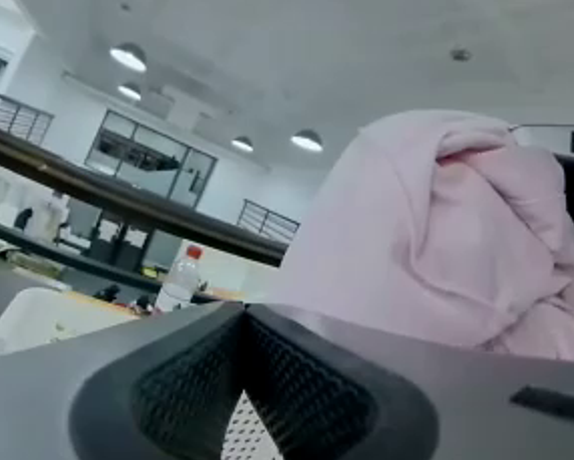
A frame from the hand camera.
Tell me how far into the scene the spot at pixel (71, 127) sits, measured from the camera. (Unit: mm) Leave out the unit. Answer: 5483
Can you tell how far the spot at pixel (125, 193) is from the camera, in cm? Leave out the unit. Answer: 69.7
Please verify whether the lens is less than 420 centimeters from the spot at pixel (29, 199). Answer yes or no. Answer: No.
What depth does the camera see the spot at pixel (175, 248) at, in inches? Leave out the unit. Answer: 328.8
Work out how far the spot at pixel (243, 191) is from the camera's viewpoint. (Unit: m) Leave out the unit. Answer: 6.999
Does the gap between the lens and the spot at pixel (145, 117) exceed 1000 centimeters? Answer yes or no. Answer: No.
